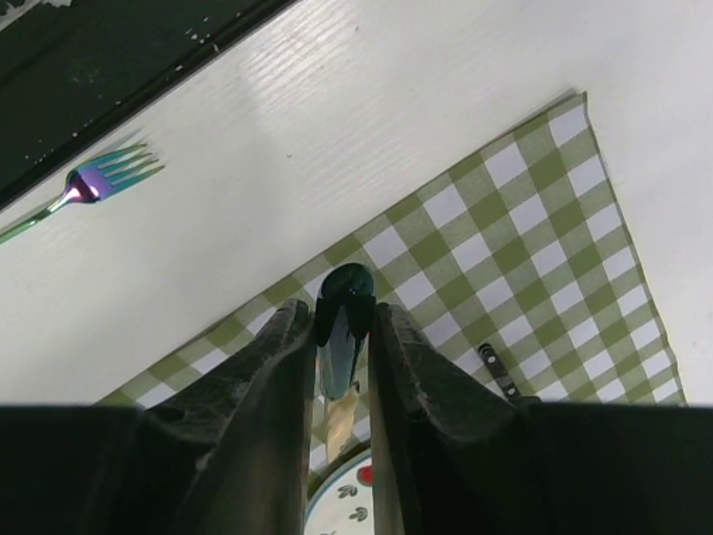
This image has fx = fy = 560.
Is it the case that the plate at pixel (348,527) lies farther from the camera than the gold-bladed knife at pixel (340,350)? Yes.
Figure out whether the surface at (418,317) or the surface at (700,326) is nearer the camera. The surface at (418,317).
Out of the surface at (565,55) and the surface at (463,433), which one is the farther away? The surface at (565,55).
